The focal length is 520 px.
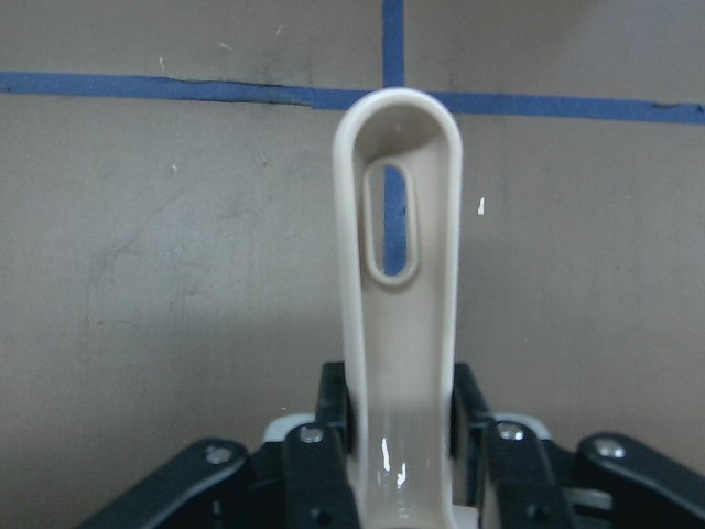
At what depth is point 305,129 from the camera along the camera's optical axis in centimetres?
22.9

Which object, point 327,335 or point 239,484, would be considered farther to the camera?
point 327,335

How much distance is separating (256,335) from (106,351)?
0.062 m

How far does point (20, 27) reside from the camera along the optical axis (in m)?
0.226

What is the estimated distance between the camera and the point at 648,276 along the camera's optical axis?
0.756 ft

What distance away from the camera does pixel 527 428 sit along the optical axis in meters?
0.110

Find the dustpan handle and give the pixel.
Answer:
(397, 276)

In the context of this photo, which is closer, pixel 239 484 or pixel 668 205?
pixel 239 484

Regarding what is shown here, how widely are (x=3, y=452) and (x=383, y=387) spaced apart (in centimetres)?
16.7

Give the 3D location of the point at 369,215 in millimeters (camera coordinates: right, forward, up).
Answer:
(3, 216, 20)

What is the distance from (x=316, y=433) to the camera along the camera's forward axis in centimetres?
11.1

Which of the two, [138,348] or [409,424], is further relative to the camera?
[138,348]

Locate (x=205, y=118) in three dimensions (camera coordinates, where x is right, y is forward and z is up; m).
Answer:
(-0.069, 0.227, 0.064)

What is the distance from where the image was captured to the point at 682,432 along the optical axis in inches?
8.81

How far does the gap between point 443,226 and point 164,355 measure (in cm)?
13.9

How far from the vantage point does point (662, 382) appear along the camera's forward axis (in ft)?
0.740

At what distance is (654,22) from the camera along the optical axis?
0.800 feet

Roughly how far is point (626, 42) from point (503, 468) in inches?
8.94
